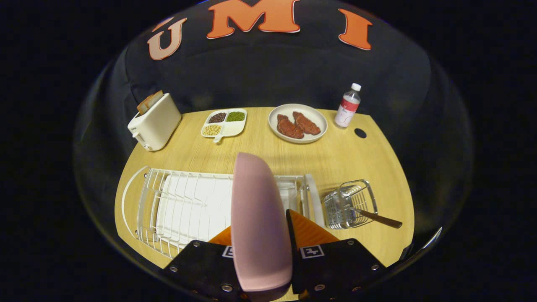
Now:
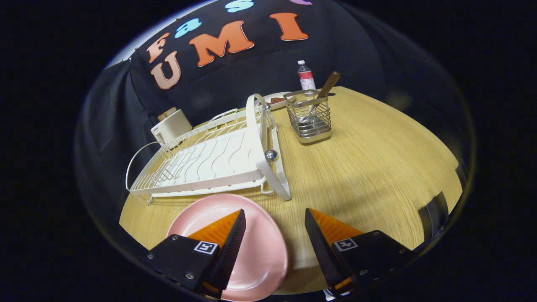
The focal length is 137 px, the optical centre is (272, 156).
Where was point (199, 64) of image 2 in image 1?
[208, 36]
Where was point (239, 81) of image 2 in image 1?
[257, 70]
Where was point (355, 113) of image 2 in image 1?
[377, 185]
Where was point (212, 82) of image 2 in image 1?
[218, 62]
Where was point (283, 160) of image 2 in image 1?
hidden
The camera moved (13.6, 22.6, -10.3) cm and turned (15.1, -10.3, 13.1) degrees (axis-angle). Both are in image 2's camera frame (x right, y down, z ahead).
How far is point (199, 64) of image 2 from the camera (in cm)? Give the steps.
Same point in image 1: (208, 36)
Lens distortion: too large to triangulate
Depth ≈ 52.3 cm
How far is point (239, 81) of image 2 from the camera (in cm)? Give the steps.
Same point in image 1: (257, 70)
Lens distortion: too large to triangulate
Depth ≈ 62.8 cm
